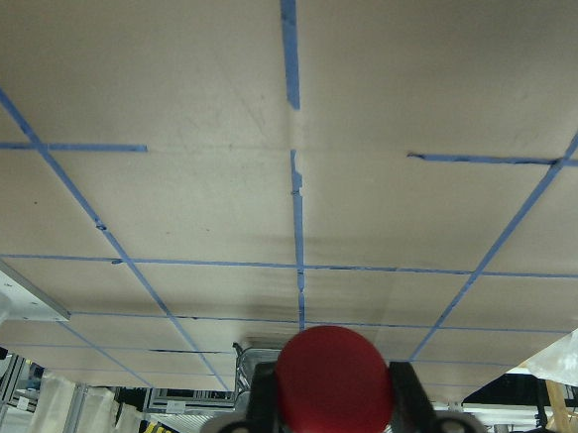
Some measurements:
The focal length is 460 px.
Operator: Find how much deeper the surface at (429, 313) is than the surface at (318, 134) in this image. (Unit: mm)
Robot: 363
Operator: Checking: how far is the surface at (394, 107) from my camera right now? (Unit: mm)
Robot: 367
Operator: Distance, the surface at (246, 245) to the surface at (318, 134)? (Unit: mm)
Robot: 229
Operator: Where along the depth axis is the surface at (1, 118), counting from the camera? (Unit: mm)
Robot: 403
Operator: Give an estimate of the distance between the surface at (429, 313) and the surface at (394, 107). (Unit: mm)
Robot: 491
